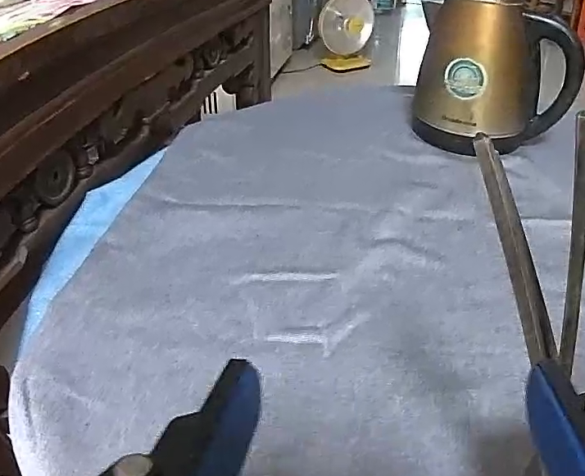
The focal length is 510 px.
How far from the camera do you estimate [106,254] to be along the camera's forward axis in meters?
0.452

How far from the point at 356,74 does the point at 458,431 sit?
99.58 inches

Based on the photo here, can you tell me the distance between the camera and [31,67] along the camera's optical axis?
399 millimetres

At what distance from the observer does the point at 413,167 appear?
574 millimetres

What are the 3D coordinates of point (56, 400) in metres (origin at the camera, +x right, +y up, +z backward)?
(-0.177, -0.116, -0.327)

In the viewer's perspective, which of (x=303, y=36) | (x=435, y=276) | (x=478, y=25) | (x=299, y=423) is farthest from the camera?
(x=303, y=36)

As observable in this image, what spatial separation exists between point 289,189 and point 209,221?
97mm

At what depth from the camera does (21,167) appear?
16.52 inches

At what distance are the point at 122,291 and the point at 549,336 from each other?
347mm

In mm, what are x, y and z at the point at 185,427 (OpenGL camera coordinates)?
(-20, -33, -84)

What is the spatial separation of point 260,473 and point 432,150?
17.73 inches

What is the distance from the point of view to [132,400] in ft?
1.095

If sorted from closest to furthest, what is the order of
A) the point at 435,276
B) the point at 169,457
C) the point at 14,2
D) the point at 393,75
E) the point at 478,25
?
the point at 169,457, the point at 435,276, the point at 478,25, the point at 14,2, the point at 393,75

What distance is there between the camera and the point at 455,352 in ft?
1.156

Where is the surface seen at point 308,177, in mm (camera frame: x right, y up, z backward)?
(17, 67, -561)

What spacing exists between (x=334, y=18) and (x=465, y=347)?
99.33 inches

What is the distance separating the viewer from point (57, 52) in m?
0.429

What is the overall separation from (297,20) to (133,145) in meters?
2.493

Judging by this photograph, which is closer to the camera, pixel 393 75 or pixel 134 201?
pixel 134 201

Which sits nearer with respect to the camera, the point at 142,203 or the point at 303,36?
the point at 142,203

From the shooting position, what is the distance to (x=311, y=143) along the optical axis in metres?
0.627

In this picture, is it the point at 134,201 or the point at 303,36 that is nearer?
the point at 134,201

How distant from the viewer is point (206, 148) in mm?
625
